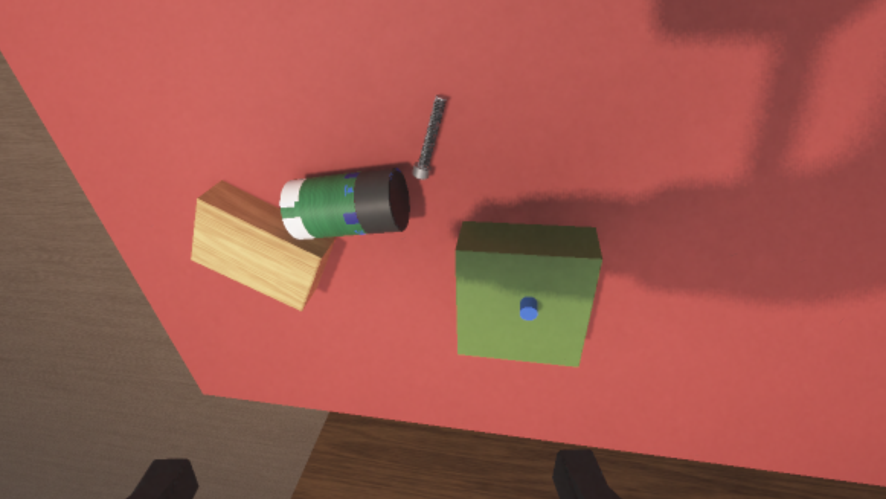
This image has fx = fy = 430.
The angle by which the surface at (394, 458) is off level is 90°.
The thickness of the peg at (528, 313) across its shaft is 0.9 cm.
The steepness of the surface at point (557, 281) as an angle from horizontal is 0°.
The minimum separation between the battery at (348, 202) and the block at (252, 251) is 0.4 cm.
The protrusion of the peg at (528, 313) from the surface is 0.9 cm.
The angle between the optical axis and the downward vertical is 35°.
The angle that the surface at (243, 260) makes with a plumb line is 90°.
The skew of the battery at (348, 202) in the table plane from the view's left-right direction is 10°.
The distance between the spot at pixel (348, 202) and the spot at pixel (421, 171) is 4.0 cm.
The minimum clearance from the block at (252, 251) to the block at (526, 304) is 7.8 cm.
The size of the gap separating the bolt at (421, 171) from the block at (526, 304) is 3.3 cm.
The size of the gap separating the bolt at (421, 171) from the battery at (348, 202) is 0.6 cm.
